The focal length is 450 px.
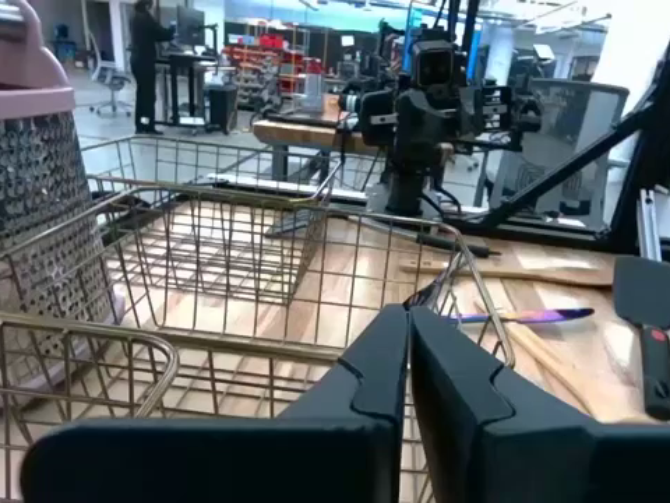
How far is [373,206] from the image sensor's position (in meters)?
0.760

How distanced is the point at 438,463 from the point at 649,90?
83.0 centimetres

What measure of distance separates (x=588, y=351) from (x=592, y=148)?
16.34 inches

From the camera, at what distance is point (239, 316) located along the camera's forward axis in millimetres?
471

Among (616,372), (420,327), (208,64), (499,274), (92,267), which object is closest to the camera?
(420,327)

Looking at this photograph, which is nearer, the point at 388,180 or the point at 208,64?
the point at 388,180

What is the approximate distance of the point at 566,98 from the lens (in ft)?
5.332

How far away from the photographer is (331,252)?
650 mm

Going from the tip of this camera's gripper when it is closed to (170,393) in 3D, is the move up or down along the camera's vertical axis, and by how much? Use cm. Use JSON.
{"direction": "down", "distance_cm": 9.2}

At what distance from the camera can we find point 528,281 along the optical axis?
644 mm

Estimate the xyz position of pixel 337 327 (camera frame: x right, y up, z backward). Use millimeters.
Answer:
(3, -79, -471)

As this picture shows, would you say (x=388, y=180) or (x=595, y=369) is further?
(x=388, y=180)

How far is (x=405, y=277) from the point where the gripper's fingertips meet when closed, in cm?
49.6

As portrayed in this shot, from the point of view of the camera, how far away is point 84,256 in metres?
0.369

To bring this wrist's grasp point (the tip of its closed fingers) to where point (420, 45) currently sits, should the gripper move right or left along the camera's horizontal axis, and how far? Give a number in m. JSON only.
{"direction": "right", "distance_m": 0.087}

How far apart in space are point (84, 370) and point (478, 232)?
703mm

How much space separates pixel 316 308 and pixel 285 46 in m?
3.979

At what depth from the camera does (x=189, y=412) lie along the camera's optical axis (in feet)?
1.136

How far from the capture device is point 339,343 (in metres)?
0.445

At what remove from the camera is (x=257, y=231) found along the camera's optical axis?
2.105 ft

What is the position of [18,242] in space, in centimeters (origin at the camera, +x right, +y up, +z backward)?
(-20.7, 0.6, -31.1)

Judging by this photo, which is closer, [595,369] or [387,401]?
[387,401]

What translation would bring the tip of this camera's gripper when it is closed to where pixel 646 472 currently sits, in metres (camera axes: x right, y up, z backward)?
(0.006, 0.002, 0.075)

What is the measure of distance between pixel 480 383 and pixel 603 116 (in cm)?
192.2

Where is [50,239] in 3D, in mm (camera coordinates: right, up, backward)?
(-200, 8, -333)

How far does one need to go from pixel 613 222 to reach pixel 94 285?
81.2 cm

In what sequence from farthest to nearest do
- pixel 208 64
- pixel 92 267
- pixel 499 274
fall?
1. pixel 208 64
2. pixel 499 274
3. pixel 92 267
